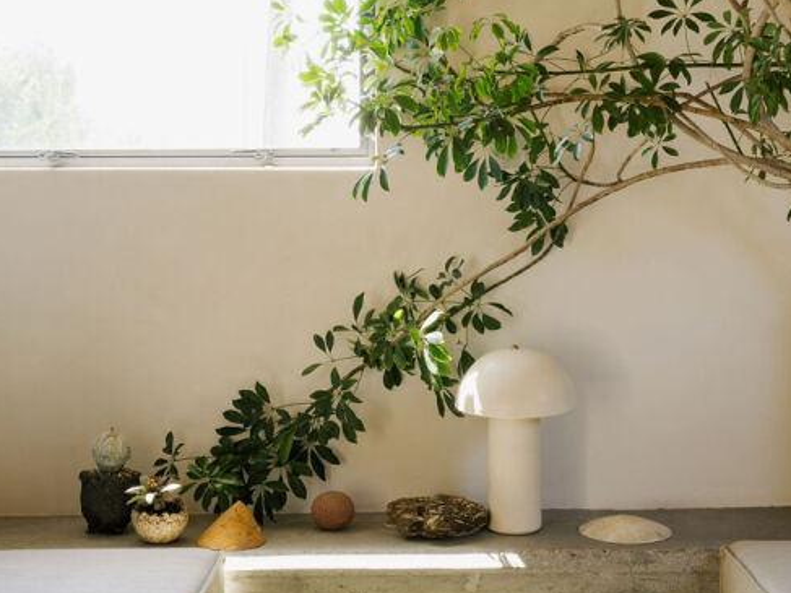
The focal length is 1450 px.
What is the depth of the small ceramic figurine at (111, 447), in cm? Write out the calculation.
Endpoints: (111, 427), (111, 473)
Real size: about 11.7 cm
Size in pixels = 473 - 427 = 46 px
Distance from the camera = focal length * real size / size in pixels = 1450 * 11.7 / 46 = 368.8 cm
